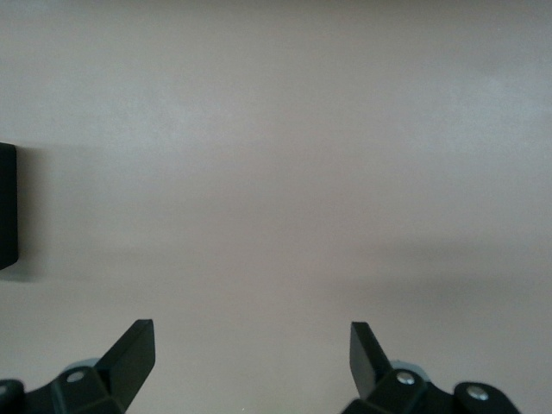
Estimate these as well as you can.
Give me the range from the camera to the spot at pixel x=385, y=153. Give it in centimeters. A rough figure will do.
About 57 centimeters.
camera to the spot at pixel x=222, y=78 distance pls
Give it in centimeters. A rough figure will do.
Maybe 56 centimeters.
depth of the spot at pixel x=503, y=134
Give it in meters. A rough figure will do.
The camera is 0.56 meters from the spot at pixel x=503, y=134.
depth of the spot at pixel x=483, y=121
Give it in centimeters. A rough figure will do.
Roughly 56 centimeters from the viewpoint.
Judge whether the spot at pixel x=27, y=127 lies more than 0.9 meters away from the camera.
No
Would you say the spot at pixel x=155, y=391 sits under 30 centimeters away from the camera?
No
